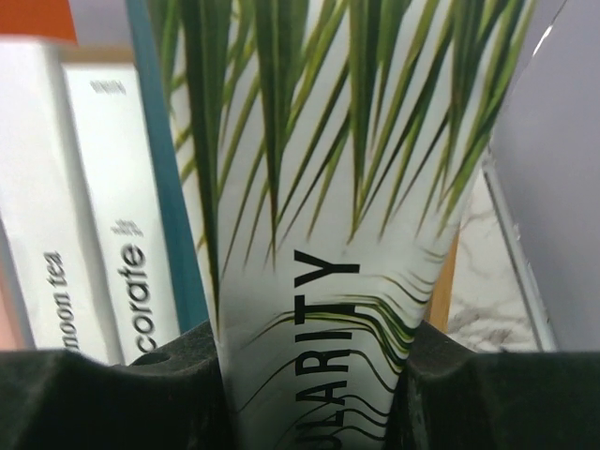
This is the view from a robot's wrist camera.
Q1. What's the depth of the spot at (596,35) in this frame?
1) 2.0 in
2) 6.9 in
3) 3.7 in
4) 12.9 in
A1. 4)

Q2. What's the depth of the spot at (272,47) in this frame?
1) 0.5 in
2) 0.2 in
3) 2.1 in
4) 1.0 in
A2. 3)

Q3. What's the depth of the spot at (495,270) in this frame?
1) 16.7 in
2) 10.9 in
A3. 1)

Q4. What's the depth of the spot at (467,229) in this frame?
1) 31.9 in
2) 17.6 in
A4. 2)

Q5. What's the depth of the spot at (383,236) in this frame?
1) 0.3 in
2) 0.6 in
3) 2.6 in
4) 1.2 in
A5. 3)

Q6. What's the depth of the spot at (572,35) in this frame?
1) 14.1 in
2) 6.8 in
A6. 1)

